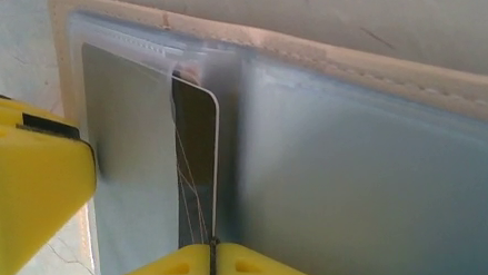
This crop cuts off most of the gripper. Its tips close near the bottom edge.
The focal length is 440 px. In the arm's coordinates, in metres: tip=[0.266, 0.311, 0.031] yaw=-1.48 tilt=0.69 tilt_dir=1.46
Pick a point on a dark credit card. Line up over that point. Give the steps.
Dark credit card: pixel (195, 159)
Going straight down, the gripper lands at: (249, 237)
Error right in the image ≈ -0.017 m
Error up in the image ≈ 0.016 m
Image right, in the arm's axes = (cos(yaw), sin(yaw)) = (cos(-1.48), sin(-1.48)) = (0.091, -0.996)
Image up, in the arm's axes = (-sin(yaw), cos(yaw)) = (0.996, 0.091)
Move = error right · image right + error up · image up = -0.017 · (0.091, -0.996) + 0.016 · (0.996, 0.091) = (0.014, 0.018) m
Goal = tip + move = (0.266, 0.311) + (0.014, 0.018) = (0.280, 0.329) m
Length of the move = √(0.014² + 0.018²) = 0.023 m
Already lined up (within 0.02 m)? 0.023 ≥ 0.02, so no
